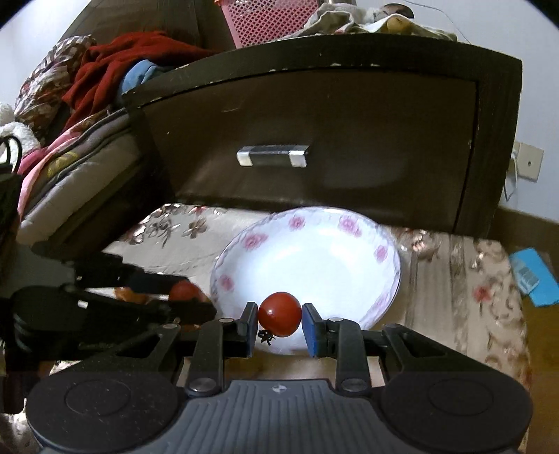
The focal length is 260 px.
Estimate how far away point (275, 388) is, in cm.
5.5
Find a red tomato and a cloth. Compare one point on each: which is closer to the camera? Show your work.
Red tomato: pixel (280, 309), depth ≈ 13.4 cm
Cloth: pixel (105, 65), depth ≈ 34.7 cm
Depths: 13.4 < 34.7
Closer: red tomato
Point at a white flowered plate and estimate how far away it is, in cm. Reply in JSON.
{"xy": [334, 259], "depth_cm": 27.2}
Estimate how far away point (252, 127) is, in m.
0.29
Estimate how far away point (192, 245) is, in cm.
34.9
